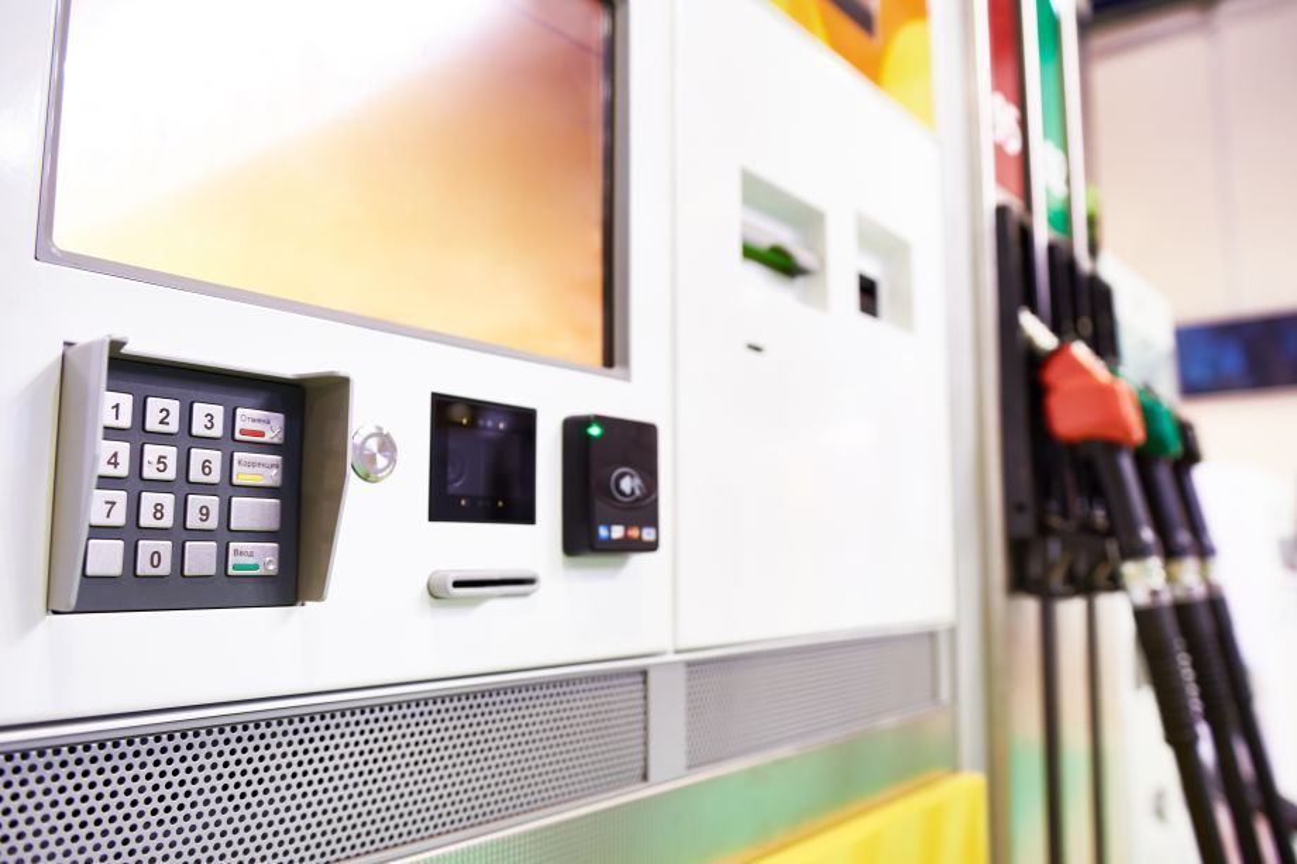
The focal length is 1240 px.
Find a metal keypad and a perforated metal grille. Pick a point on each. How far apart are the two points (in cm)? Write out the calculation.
Metal keypad: pixel (195, 492), depth ≈ 59.4 cm
Perforated metal grille: pixel (805, 692), depth ≈ 95.6 cm
Offset across the image ≈ 37.8 cm
Depth offset = 95.6 - 59.4 = 36.2 cm
Straight-line distance = √(offset across the image² + depth offset²) = √(37.8² + 36.2²) = 52.3 cm
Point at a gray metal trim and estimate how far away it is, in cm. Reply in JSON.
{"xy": [75, 465], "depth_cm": 55.8}
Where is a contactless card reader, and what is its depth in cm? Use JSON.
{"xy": [609, 485], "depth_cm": 75.8}
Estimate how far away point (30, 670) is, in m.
0.553
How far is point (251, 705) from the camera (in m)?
0.618
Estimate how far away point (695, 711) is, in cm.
85.5
